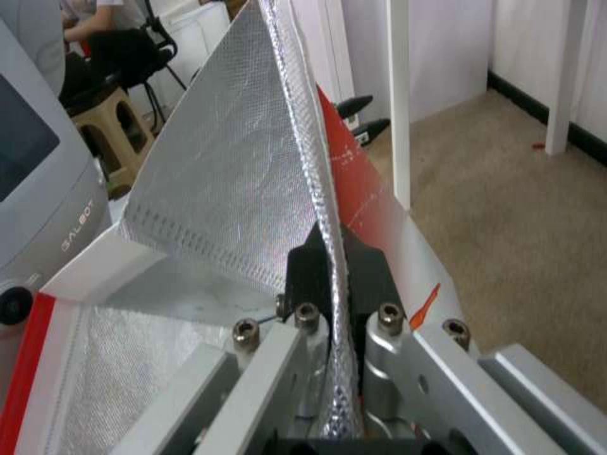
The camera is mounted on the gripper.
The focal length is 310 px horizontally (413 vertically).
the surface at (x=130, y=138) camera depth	173cm
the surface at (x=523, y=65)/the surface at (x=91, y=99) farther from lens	the surface at (x=91, y=99)
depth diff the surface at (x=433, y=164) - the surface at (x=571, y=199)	31cm
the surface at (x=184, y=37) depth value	265cm
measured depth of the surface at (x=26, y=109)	24cm
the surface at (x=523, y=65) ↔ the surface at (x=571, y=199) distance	50cm
